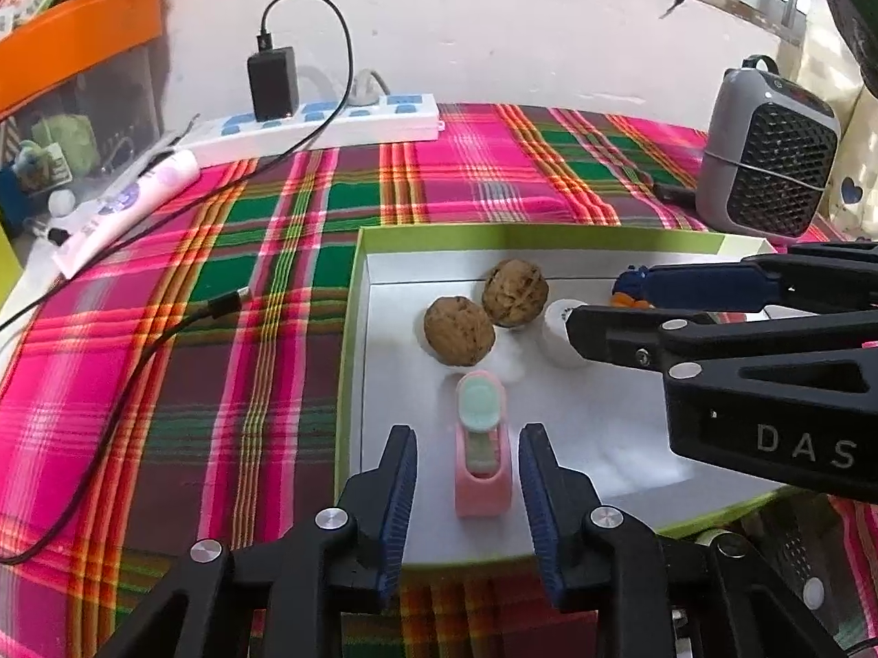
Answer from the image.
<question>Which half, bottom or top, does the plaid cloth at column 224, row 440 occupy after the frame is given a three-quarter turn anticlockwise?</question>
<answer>top</answer>
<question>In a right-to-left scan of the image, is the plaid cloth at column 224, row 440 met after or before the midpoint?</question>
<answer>after</answer>
